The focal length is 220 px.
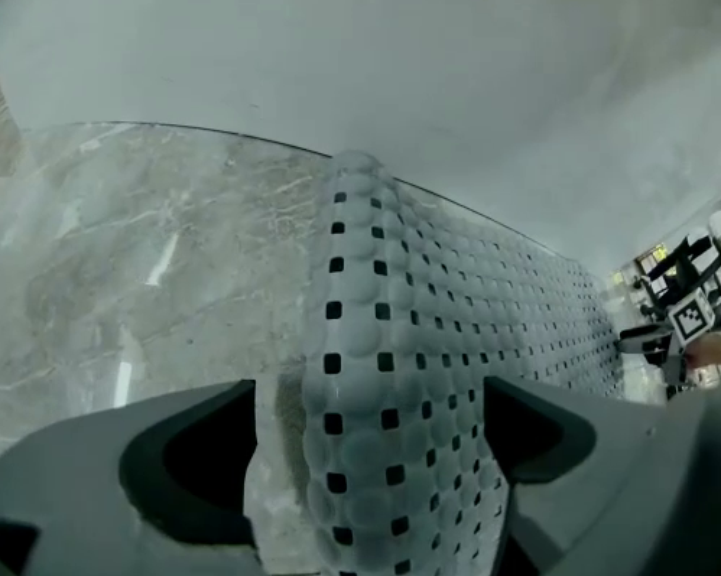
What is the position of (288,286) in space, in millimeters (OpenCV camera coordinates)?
(-49, -1, 146)

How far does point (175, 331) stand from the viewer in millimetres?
110

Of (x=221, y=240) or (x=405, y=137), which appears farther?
(x=405, y=137)

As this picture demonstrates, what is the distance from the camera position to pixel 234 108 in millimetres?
162

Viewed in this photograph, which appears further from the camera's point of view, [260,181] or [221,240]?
[260,181]

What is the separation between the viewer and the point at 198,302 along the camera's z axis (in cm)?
12.1

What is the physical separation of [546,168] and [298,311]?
0.319m

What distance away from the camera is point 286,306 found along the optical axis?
14.0 cm

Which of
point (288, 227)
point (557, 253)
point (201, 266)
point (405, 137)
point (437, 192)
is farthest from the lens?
point (557, 253)

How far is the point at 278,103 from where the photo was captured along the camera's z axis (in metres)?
0.162

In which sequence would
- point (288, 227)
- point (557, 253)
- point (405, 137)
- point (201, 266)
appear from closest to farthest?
point (201, 266)
point (288, 227)
point (405, 137)
point (557, 253)

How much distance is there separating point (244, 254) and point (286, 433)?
0.118 metres

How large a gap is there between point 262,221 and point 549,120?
0.977 ft

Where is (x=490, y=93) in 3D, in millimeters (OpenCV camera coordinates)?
(117, -178, 135)

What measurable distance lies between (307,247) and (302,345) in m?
0.074

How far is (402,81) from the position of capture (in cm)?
14.1

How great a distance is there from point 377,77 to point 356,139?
66mm

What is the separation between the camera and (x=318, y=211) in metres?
0.179

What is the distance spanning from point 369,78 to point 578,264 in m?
0.550

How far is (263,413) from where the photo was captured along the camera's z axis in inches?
4.33

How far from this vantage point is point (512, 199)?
0.247 meters

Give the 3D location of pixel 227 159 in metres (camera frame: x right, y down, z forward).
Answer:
(-0.127, -0.119, 0.170)

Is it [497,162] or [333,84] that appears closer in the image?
[333,84]
